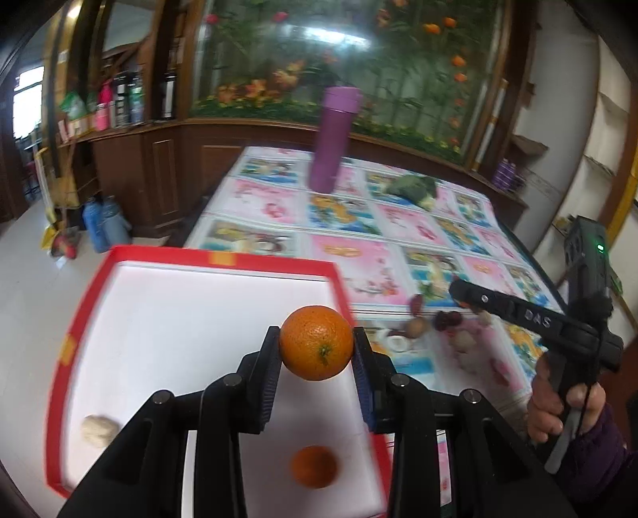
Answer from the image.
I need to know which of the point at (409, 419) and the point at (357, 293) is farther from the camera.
the point at (357, 293)
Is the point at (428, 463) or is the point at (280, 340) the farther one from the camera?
the point at (280, 340)
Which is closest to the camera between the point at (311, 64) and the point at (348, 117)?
the point at (348, 117)
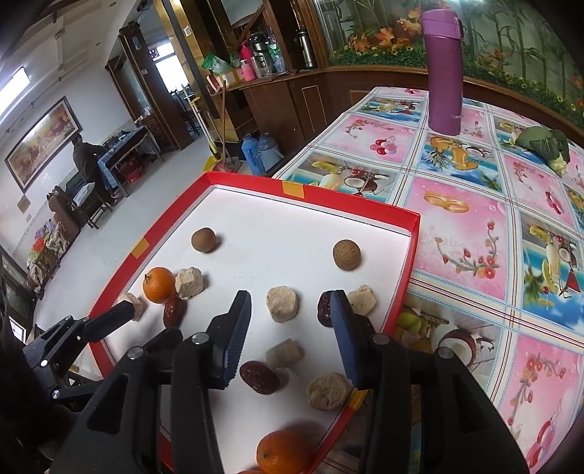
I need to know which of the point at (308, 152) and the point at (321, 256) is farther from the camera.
the point at (308, 152)
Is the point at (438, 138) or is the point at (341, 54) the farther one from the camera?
the point at (341, 54)
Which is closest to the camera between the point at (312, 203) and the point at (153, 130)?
the point at (312, 203)
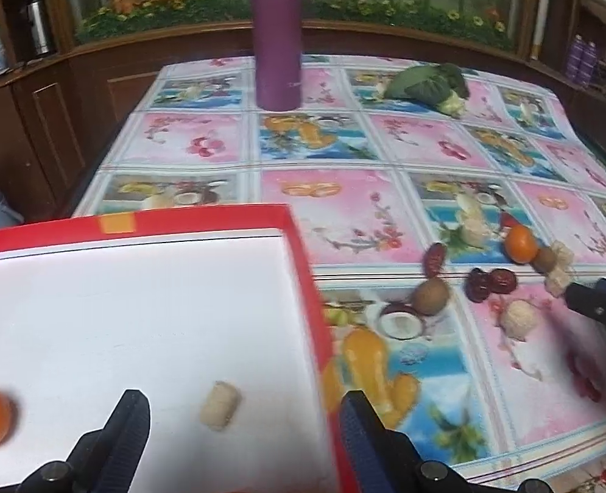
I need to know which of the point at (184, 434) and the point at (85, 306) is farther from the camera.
the point at (85, 306)
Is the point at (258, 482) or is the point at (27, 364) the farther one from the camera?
the point at (27, 364)
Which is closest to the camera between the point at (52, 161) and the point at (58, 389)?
the point at (58, 389)
